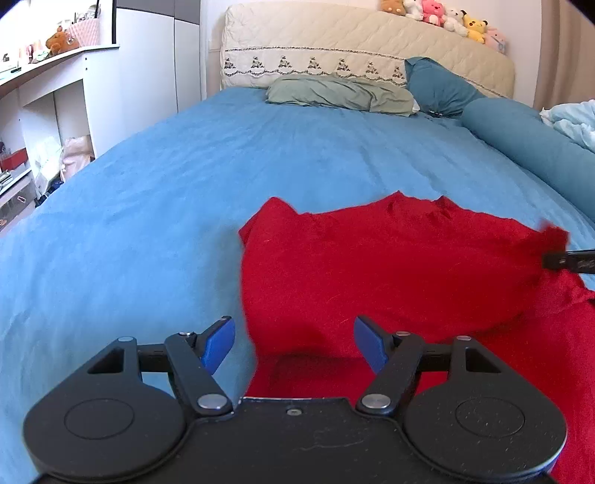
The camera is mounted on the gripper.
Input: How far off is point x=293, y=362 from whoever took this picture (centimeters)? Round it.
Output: 17
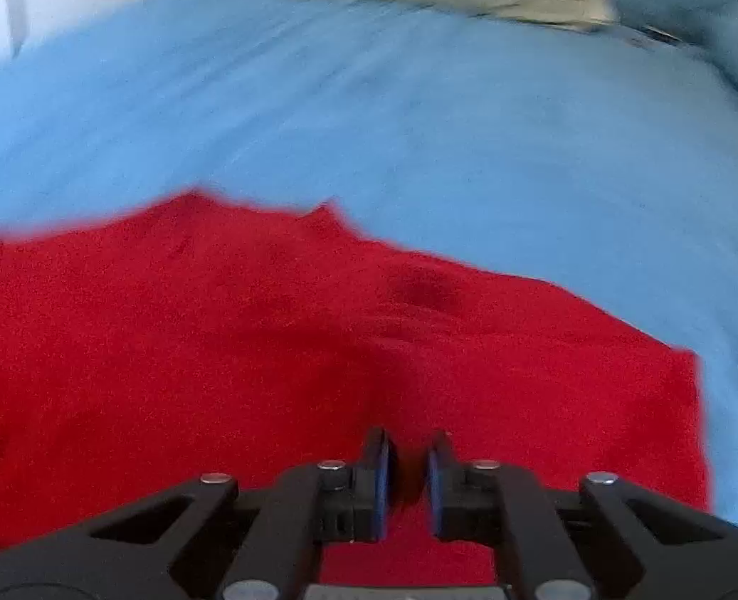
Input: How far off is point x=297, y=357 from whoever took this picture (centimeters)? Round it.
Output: 19
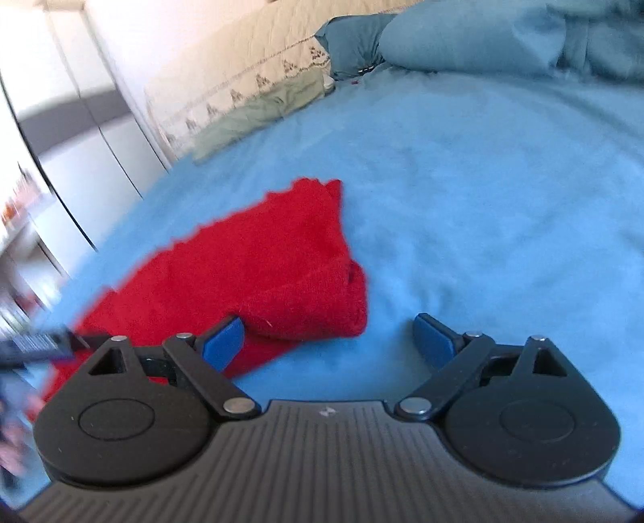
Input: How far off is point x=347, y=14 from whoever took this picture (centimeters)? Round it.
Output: 109
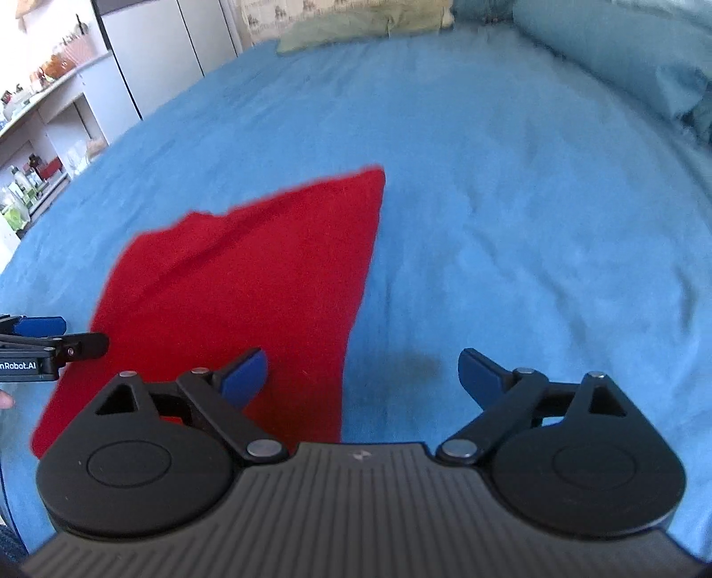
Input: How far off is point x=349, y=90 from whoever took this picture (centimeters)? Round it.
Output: 48
